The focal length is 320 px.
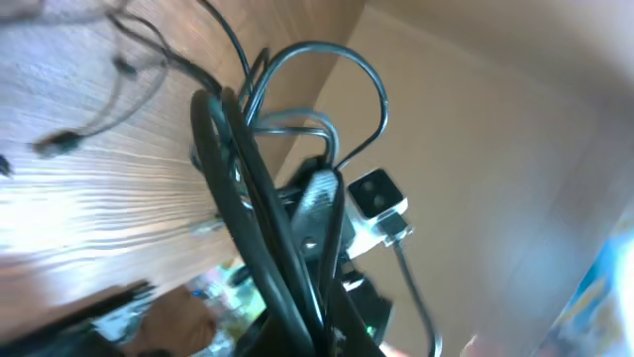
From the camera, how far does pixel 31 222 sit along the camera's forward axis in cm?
29.0

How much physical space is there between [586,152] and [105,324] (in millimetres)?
1005

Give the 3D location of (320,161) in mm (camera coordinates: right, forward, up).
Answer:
(2, 202, 11)

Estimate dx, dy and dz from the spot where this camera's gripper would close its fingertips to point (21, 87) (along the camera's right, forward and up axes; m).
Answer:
(-0.214, 0.135, 0.100)

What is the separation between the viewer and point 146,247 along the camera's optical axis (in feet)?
1.58

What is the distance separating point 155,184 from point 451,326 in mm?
777

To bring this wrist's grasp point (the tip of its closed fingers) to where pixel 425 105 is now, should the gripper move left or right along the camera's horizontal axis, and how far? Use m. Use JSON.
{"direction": "right", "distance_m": 0.277}

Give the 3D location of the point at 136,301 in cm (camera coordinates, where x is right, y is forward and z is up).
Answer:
(-27.9, 48.9, -18.8)

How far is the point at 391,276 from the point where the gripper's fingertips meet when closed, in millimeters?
811

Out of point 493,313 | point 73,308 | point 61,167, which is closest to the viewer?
point 61,167

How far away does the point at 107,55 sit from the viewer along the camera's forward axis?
10.87 inches

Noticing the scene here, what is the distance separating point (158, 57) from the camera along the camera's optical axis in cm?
32.7

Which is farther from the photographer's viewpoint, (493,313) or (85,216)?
(493,313)

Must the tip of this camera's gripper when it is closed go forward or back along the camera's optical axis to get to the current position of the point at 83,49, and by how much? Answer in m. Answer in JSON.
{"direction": "forward", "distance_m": 0.161}

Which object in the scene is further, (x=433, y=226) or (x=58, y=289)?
(x=433, y=226)

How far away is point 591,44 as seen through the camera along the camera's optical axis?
0.61m

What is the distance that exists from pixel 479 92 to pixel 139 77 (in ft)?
2.48

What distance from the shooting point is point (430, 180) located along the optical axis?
82.5 centimetres

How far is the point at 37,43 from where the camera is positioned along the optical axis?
0.23m

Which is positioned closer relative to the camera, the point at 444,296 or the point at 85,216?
the point at 85,216

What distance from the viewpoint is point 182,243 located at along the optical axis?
0.58 m

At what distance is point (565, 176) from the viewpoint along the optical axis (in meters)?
0.76

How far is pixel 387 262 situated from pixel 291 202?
0.70 metres

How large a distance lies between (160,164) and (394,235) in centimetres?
31.1

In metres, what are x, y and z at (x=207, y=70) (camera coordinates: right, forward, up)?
(-0.141, 0.408, 0.138)

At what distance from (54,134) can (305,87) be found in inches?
21.93

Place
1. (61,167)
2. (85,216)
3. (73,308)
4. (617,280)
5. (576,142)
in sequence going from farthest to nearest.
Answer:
(617,280)
(576,142)
(73,308)
(85,216)
(61,167)
